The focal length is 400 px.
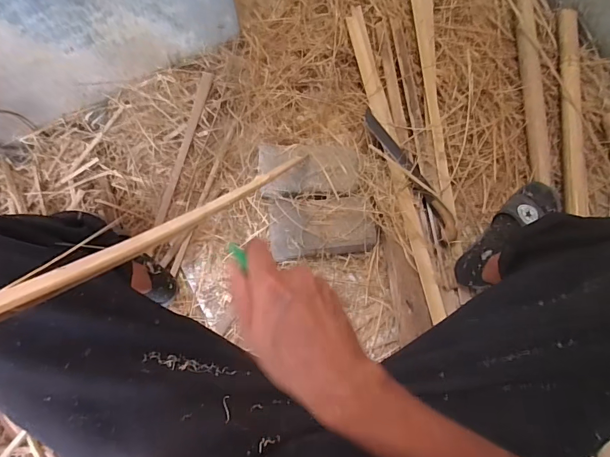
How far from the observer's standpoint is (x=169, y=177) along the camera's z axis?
87.2 cm

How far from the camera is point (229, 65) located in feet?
3.046

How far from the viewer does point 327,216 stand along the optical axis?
780mm

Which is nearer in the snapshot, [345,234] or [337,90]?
[345,234]

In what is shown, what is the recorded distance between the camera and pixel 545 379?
1.159 ft

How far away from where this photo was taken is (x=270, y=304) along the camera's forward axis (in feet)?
0.894

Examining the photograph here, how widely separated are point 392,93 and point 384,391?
762 mm

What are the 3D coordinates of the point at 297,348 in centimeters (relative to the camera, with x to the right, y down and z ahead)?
(-0.5, 8.0, 26.6)

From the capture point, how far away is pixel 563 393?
347 mm

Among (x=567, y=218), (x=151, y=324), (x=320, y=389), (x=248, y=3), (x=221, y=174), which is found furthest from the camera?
(x=248, y=3)

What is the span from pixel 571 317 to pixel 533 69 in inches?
28.83

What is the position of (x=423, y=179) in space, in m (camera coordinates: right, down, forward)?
(0.254, -0.104, 0.838)

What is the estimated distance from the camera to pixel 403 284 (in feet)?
2.475

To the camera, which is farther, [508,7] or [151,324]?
[508,7]

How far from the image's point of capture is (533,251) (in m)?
0.565

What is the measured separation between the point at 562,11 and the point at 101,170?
1.139 meters

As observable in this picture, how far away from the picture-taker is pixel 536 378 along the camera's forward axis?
1.170 feet

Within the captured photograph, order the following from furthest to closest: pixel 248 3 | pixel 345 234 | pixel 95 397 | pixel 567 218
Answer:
1. pixel 248 3
2. pixel 345 234
3. pixel 567 218
4. pixel 95 397

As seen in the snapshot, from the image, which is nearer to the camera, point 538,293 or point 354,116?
point 538,293

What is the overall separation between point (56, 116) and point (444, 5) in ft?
3.065

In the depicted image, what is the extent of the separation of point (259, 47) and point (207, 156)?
294mm

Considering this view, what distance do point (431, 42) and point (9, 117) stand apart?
3.055 feet

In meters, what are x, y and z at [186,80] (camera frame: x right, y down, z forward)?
(-0.272, -0.343, 0.933)
